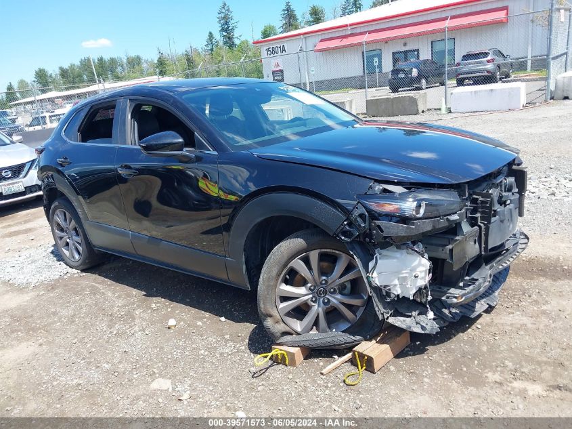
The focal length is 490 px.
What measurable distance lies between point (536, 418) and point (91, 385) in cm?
277

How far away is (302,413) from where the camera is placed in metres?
2.81

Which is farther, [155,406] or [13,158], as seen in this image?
[13,158]

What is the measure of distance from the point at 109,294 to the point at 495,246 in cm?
356

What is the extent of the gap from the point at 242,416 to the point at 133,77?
58.0m

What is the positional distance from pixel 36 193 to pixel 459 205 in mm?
8524

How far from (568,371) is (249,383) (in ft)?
6.40

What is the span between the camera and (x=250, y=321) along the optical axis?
154 inches

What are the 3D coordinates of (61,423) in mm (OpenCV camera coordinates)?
(-1380, 1284, 2986)

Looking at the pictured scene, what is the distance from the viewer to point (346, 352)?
3344 millimetres

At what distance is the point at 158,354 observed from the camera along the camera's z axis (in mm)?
3633

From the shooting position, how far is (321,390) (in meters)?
2.99

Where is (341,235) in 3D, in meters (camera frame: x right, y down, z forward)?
(0.34, 0.13, 2.94)

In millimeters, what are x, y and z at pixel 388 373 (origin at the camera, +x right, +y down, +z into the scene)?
(647, 1002, 3068)

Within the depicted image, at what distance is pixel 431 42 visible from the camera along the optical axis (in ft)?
102

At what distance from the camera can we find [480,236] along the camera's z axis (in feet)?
9.90

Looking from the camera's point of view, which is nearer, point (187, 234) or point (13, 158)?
point (187, 234)

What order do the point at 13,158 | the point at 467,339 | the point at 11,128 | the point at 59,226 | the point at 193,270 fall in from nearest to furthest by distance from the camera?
the point at 467,339
the point at 193,270
the point at 59,226
the point at 13,158
the point at 11,128

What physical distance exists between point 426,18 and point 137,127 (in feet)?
102

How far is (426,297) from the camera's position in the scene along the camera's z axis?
9.53 ft

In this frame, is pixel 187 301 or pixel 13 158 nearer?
pixel 187 301

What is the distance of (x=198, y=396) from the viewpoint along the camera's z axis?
308 cm

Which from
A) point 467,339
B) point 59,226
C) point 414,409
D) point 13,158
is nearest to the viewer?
point 414,409
